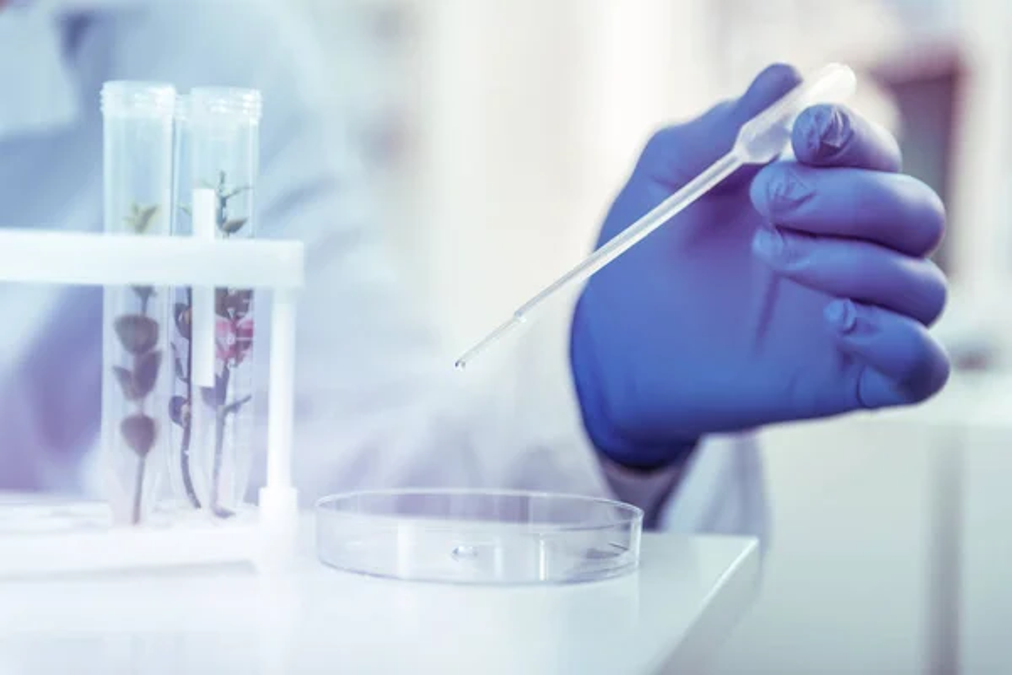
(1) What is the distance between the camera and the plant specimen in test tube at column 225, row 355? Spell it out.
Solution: Forty-eight centimetres
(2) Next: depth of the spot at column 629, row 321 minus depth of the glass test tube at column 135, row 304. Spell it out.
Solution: Eighteen centimetres
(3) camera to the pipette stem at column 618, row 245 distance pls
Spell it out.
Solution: Fifty-one centimetres
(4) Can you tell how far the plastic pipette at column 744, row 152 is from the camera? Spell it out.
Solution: Fifty-two centimetres
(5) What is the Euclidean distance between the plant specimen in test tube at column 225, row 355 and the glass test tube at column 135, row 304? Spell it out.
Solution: Three centimetres
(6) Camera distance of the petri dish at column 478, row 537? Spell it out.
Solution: Forty-nine centimetres
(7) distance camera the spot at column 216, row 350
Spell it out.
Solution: Forty-eight centimetres
